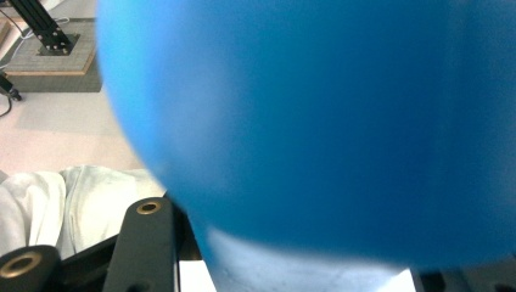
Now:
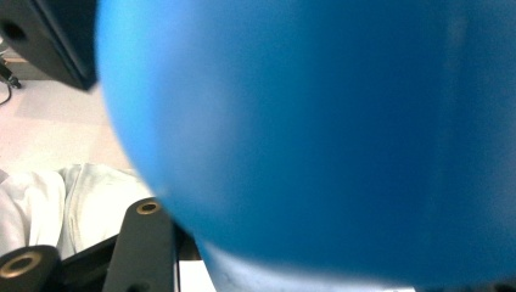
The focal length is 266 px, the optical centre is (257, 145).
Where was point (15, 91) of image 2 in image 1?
[15, 104]
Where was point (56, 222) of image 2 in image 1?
[57, 219]
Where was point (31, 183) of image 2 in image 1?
[32, 181]
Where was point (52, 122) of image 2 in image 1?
[52, 132]
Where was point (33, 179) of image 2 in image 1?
[34, 178]
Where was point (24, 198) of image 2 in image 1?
[26, 196]
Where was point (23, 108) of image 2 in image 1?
[23, 120]
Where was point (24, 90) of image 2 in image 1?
[25, 102]
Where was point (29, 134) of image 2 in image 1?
[29, 145]
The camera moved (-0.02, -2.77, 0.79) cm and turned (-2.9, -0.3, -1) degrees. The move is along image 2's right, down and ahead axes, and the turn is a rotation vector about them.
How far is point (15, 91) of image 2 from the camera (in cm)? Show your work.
Match in image 1: (15, 104)
Lens distortion: small
Corrected for the turn = (15, 104) rotated by (2.9, 0.3, 1) degrees = (16, 86)
Disparity in y = 86 - 91 = -5 px, too small to triangulate
Estimated depth: about 119.5 cm
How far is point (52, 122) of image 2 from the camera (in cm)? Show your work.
Match in image 1: (52, 132)
Lens distortion: small
Corrected for the turn = (52, 132) rotated by (2.9, 0.3, 1) degrees = (54, 115)
Disparity in y = 115 - 122 = -7 px, too small to triangulate
Estimated depth: about 111.2 cm
